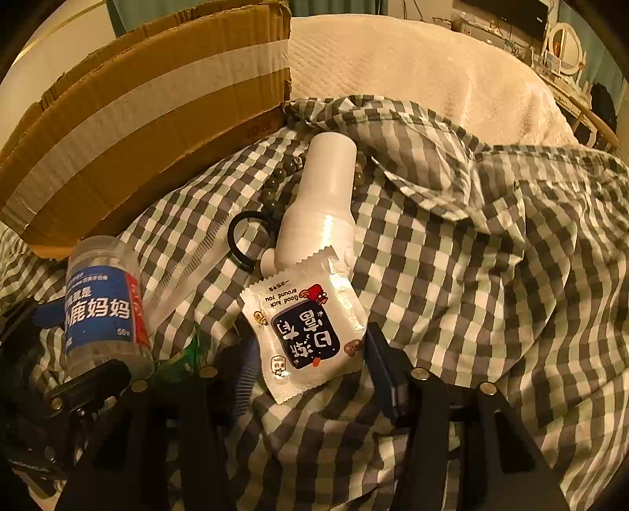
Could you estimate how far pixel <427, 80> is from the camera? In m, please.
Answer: 0.219 m
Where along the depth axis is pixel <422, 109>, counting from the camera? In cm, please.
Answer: 16.1 cm
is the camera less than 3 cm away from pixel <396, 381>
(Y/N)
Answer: N
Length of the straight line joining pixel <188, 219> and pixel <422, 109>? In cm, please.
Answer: 21.2 cm
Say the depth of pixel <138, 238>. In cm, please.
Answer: 16.5 cm
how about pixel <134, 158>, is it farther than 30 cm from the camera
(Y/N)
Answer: N
